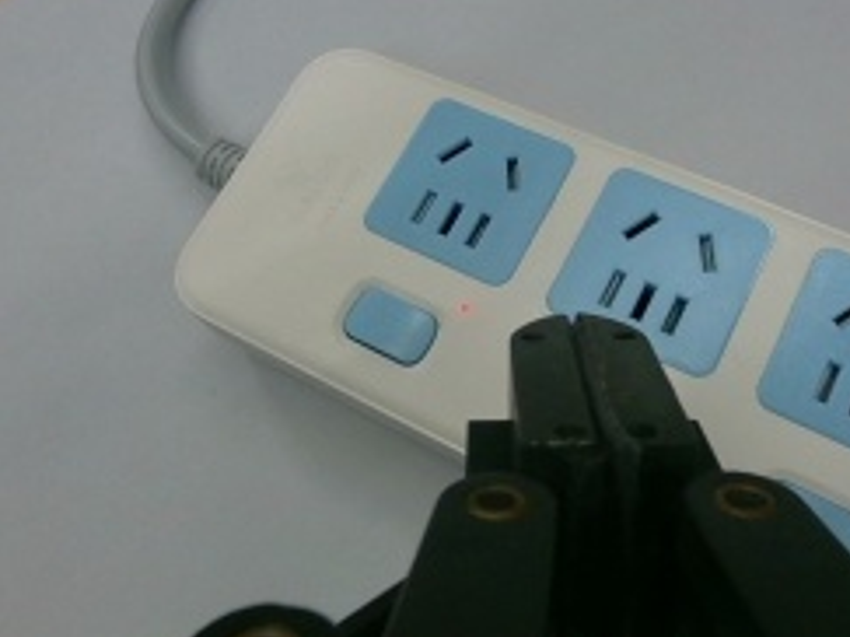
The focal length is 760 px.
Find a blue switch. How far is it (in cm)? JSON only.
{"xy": [390, 323], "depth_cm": 14.7}
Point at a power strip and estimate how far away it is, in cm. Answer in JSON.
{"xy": [425, 218], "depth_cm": 15.3}
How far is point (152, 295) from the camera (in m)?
0.19
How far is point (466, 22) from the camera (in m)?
0.21
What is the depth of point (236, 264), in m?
0.16
